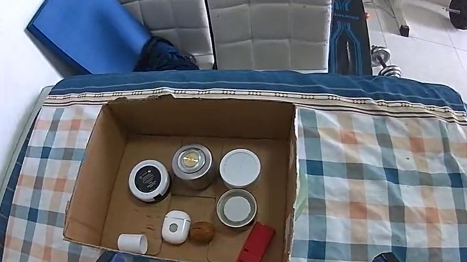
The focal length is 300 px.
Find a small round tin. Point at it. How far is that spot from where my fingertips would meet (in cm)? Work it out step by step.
Where the fingertips would meet: at (248, 251), depth ≈ 12.9 cm
Small round tin: at (237, 209), depth ≈ 46.8 cm
Ahead = object depth − fingertip depth = 46.8 − 12.9 = 33.9 cm
Right of the fingertips ≈ -1.6 cm
Down from the fingertips ≈ 2.5 cm
Straight-line distance = √(ahead² + right² + down²) = √(33.9² + (-1.6)² + 2.5²) = 34.0 cm
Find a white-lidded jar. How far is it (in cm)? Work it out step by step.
Pixel: (239, 167)
Opposite edges: (221, 177), (258, 158)
Apparent span = √((258 − 221)² + (177 − 158)²) = 42 px
Physical span ≈ 6.9 cm
Distance from the camera = focal length × physical span / apparent span = 300 × 6.9 / 42 = 49.3 cm
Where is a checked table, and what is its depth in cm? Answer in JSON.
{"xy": [369, 189], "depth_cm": 48.9}
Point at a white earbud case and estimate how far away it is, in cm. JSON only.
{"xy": [175, 226], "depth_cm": 46.8}
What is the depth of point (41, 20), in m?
0.600
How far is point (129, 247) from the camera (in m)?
0.443
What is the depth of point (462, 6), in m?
1.532
